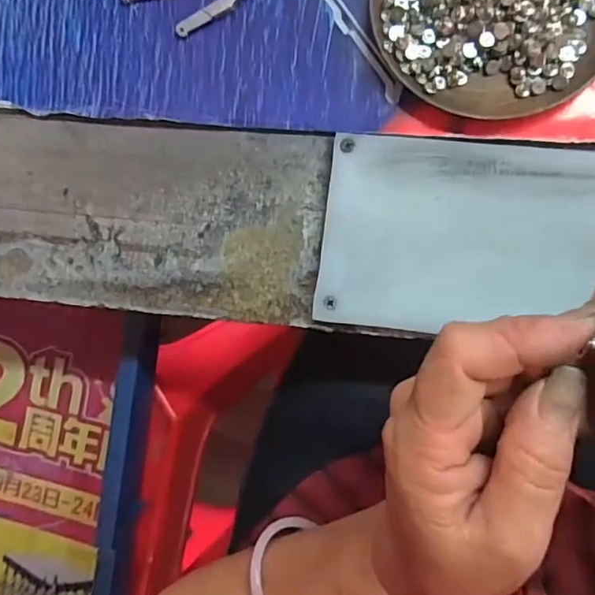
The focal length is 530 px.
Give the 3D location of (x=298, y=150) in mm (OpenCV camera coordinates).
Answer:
(0, -77, 272)

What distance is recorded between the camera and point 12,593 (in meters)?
0.533

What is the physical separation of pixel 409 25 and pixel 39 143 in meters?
0.211

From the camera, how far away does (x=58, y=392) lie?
50.3cm

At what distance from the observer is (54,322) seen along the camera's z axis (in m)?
0.492

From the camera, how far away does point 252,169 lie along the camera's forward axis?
27.7cm

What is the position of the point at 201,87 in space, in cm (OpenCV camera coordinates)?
(-5.1, -11.2, 27.6)

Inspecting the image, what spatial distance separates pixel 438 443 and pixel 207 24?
0.768ft

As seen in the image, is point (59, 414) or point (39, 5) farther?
point (59, 414)

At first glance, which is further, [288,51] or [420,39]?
[288,51]

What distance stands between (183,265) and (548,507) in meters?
0.200

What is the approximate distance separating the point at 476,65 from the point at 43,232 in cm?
24.5

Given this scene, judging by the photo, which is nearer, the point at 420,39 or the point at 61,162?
the point at 420,39

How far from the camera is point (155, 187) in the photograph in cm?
28.8

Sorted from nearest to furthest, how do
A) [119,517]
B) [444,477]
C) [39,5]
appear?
[444,477], [39,5], [119,517]

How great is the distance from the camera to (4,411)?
0.517 m

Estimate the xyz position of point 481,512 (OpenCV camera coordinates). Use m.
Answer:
(0.061, 0.070, 0.181)

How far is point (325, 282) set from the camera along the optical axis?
10.42 inches

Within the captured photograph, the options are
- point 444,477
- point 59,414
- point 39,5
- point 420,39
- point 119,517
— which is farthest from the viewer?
point 59,414

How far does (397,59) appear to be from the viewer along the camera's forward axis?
0.791 feet

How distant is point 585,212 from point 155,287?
218 millimetres

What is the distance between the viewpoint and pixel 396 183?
250 mm

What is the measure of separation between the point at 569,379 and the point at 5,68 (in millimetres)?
321
